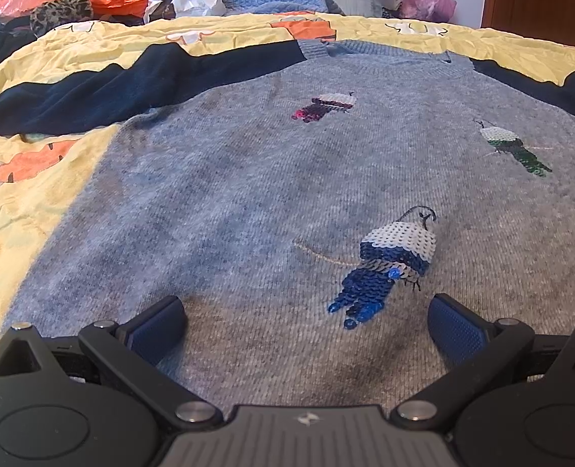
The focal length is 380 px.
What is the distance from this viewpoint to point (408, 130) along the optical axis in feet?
0.827

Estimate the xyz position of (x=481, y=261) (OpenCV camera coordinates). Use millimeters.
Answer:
(89, 14, 159)

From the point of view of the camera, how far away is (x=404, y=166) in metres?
0.217

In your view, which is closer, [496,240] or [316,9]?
[496,240]

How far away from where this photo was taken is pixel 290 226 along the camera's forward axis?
0.180 m

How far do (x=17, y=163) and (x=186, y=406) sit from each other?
27.3 centimetres

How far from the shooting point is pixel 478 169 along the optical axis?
215 mm

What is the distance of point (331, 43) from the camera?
0.389 m

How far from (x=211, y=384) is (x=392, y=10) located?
206.7cm

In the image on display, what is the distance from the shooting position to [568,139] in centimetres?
24.8

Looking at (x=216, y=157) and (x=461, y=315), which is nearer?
(x=461, y=315)

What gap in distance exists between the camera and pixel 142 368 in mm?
75

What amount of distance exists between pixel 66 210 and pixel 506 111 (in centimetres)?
35.3

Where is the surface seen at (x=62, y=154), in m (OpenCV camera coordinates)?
(-0.171, -0.056, 0.245)

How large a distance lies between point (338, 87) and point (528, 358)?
0.288 meters

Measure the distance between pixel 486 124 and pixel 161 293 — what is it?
0.262m

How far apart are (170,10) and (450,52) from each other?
60.9cm

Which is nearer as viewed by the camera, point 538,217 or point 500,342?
point 500,342

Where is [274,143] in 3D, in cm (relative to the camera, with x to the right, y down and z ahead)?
(-0.8, -5.7, 23.6)

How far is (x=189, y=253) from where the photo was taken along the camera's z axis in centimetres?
17.1

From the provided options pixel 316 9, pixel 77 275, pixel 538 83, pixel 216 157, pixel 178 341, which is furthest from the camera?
pixel 316 9

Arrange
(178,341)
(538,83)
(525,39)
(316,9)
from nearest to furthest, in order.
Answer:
(178,341), (538,83), (525,39), (316,9)

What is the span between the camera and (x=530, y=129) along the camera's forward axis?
10.19 inches
